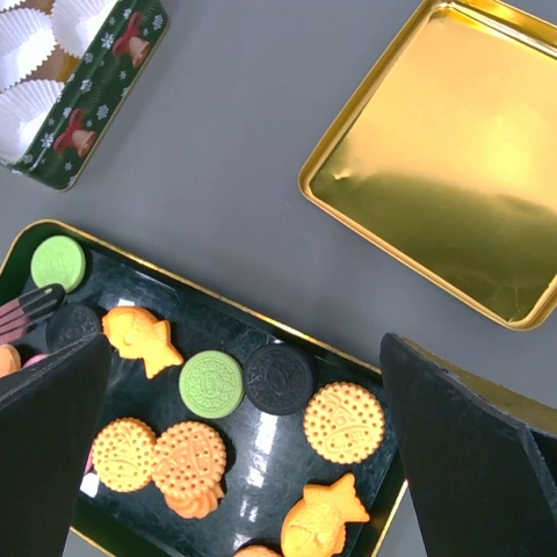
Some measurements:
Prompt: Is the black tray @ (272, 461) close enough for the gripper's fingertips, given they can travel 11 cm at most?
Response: Nope

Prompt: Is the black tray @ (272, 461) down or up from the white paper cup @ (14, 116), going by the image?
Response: Down

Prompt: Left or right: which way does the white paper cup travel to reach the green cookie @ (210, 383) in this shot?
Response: Right

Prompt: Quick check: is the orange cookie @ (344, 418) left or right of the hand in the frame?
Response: Right

